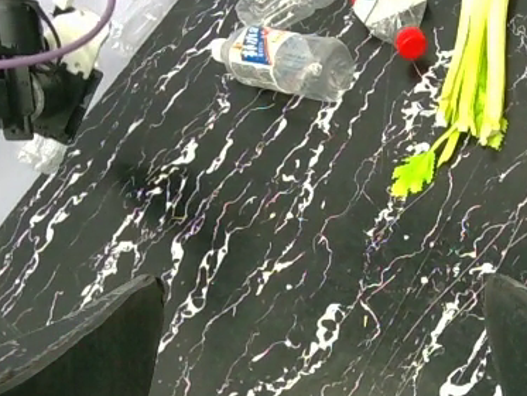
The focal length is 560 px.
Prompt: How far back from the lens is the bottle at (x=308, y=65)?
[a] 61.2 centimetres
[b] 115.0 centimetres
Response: a

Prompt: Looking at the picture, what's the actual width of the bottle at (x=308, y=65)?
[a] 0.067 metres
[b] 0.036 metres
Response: a

